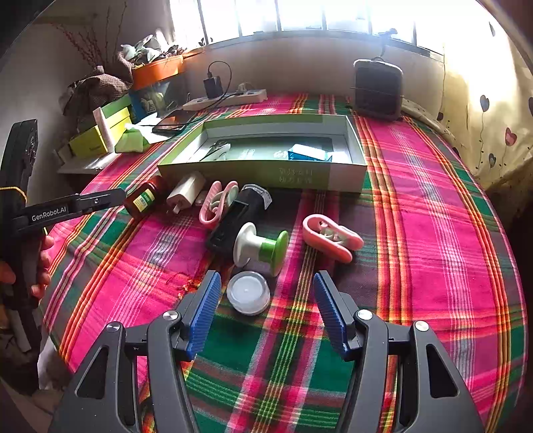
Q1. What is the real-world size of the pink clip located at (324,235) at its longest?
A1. It comes to about 46 mm.

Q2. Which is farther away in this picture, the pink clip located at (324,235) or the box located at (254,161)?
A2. The box, by depth.

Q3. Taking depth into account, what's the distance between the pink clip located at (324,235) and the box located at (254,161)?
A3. Looks like 100 mm.

